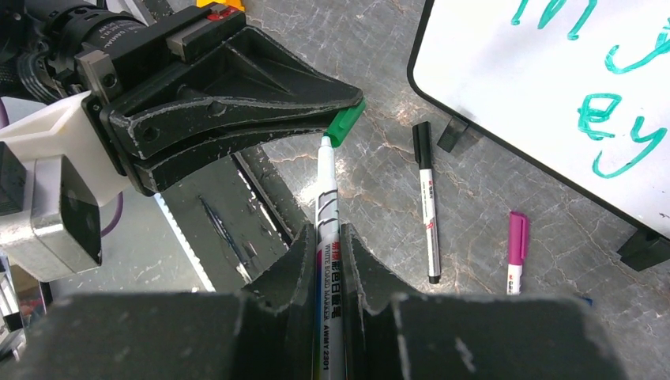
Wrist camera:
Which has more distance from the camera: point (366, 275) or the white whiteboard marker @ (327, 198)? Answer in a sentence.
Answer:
The white whiteboard marker @ (327, 198) is further away.
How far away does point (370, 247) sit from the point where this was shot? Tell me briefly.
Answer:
About 12.9 inches from the camera.
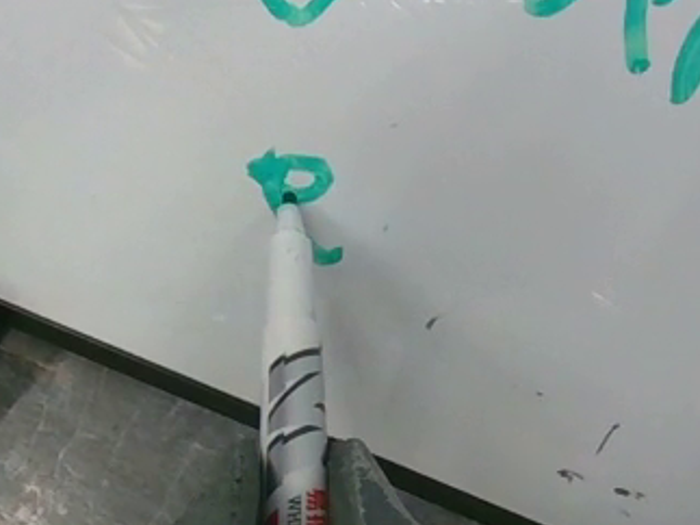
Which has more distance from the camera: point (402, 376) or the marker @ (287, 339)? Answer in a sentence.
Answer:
Point (402, 376) is further away.
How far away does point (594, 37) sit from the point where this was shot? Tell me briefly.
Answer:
About 6.2 inches from the camera.
